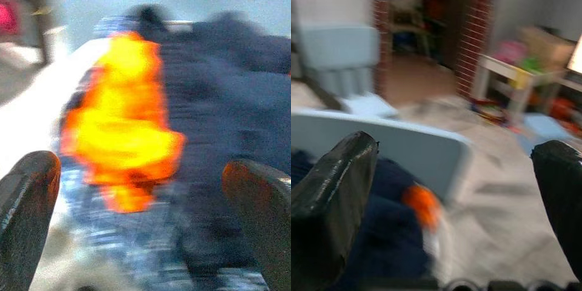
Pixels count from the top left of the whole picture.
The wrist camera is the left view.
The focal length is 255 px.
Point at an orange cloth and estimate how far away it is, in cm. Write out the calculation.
Location: (120, 142)
Edges: (82, 98), (182, 153)
Apparent size = √((182 − 82)² + (153 − 98)²) = 114 px
Real size ≈ 9.3 cm
Distance = focal length × real size ÷ apparent size = 255 × 9.3 ÷ 114 = 20.8 cm
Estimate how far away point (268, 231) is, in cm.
7.6
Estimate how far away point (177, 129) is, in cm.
20.0
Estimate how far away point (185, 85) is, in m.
0.223
